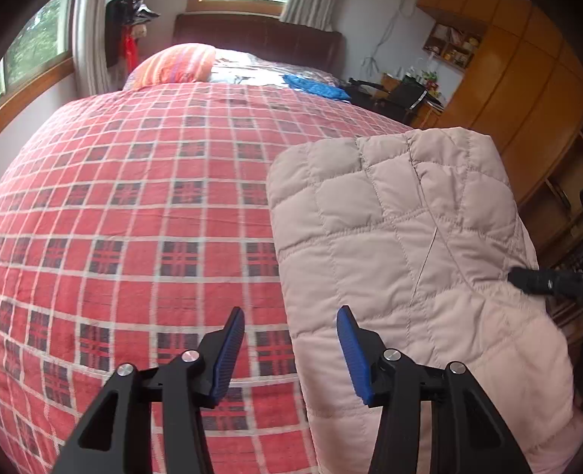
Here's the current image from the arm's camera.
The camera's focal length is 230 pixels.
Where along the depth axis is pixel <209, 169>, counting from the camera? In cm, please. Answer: 32.7
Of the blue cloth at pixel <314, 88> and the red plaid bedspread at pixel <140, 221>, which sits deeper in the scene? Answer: blue cloth
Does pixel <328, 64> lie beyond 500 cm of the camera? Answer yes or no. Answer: no
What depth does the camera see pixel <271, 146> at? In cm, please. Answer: 39.7
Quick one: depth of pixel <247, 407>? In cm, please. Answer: 16.9
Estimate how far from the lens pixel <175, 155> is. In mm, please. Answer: 331
